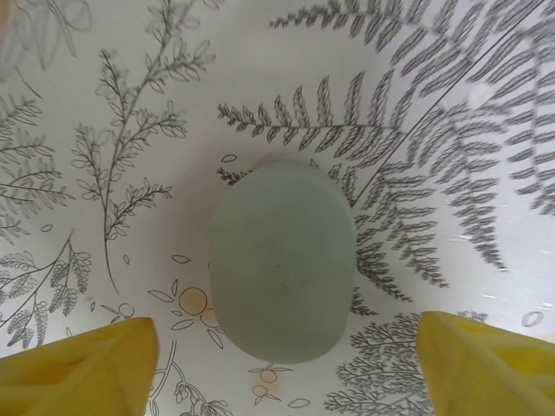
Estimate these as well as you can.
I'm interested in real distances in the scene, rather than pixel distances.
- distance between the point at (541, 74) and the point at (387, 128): 4.1 centimeters
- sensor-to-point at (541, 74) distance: 8.8 centimeters
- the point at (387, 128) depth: 9.9 centimeters
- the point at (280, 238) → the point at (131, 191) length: 6.3 centimeters
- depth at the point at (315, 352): 9.8 centimeters
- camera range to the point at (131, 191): 11.8 centimeters
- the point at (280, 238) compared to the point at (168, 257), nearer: The point at (280, 238)
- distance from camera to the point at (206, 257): 12.2 centimeters
